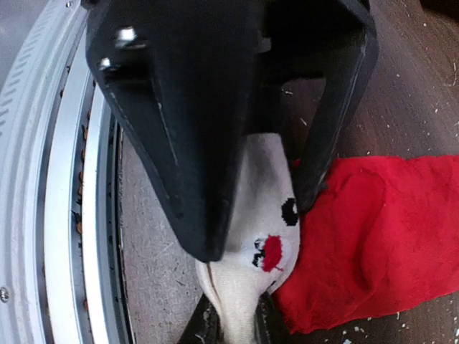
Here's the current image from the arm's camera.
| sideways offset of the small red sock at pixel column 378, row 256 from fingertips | right: 64 millimetres |
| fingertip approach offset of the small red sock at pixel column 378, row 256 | 6 millimetres |
